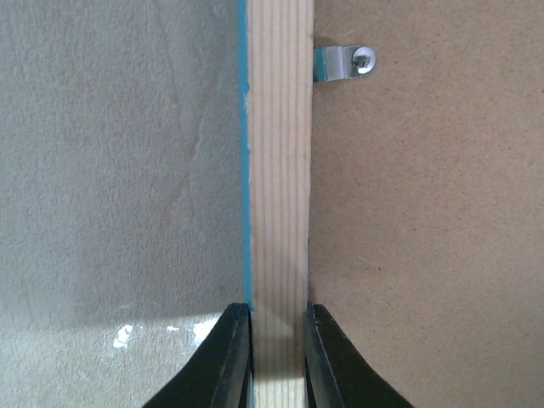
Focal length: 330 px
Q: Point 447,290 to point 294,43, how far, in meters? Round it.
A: 0.09 meters.
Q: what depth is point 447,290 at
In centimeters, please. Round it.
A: 11 centimeters.
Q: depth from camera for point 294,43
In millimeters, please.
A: 72 millimeters.
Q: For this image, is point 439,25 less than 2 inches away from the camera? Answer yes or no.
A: No.
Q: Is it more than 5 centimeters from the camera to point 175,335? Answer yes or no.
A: Yes.
